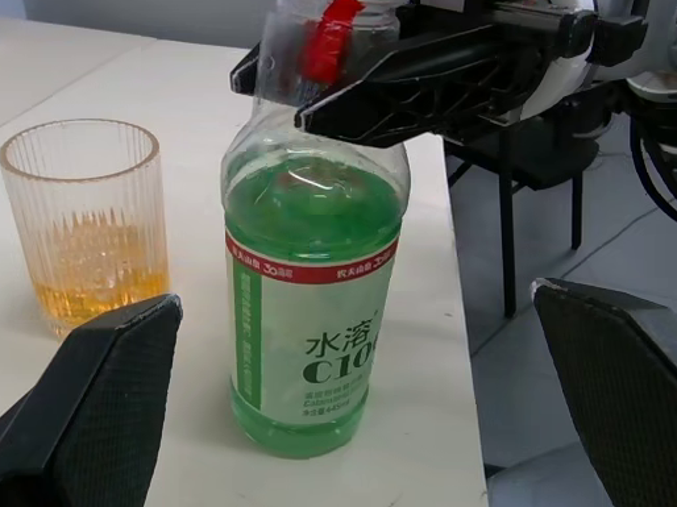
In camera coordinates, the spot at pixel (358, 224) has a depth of 6.4 in.
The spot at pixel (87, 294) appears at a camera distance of 9.3 in.
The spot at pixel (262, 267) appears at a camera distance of 6.5 in.
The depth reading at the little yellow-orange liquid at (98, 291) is 9.3 in.
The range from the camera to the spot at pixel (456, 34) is 5.6 in.
